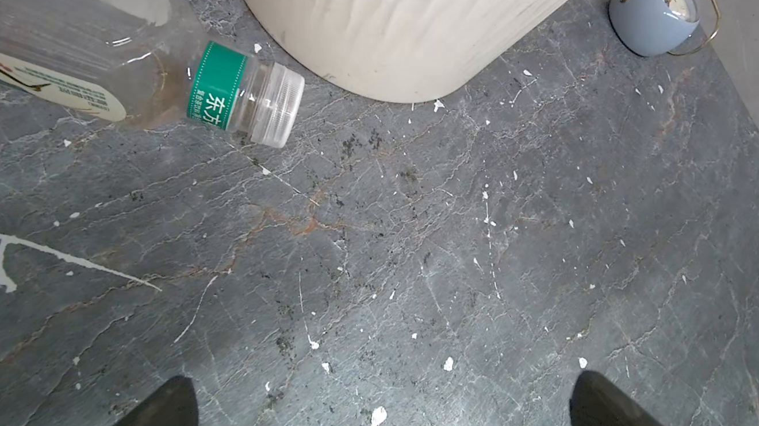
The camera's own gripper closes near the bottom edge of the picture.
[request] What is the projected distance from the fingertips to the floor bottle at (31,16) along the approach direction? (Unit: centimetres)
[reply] About 10.2 centimetres.
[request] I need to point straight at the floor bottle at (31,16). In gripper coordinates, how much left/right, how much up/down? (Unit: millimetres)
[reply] Left: 137 millimetres, up: 74 millimetres.
